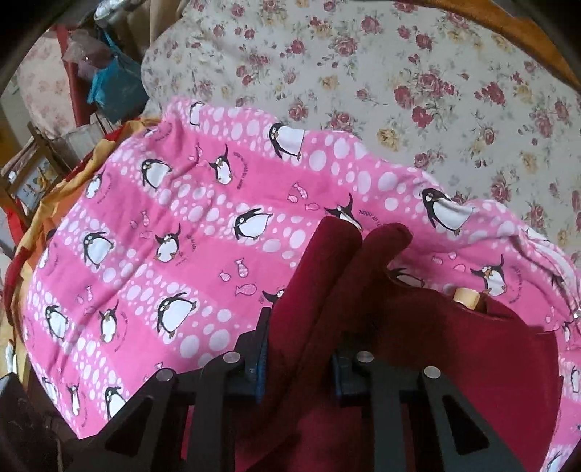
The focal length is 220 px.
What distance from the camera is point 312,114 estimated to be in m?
0.23

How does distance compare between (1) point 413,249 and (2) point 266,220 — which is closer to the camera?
(1) point 413,249

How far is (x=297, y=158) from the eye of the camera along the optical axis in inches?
9.33

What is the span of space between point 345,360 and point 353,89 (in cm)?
26.2

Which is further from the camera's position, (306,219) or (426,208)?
(306,219)

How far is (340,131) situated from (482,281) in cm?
22.2

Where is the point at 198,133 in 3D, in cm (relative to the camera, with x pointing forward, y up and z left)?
(28.9, 19.0, 14.6)

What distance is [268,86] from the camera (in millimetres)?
247

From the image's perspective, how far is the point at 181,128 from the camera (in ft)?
0.95

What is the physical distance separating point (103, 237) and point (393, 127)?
390mm

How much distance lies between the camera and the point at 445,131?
0.16m

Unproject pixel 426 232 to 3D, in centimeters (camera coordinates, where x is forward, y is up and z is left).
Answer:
(19.3, 2.3, -13.3)

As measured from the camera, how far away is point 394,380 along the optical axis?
0.200 feet

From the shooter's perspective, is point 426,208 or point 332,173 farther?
point 332,173

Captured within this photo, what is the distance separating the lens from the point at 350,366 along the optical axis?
0.244 ft

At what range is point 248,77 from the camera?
0.25 meters

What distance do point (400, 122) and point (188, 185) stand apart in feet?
0.93
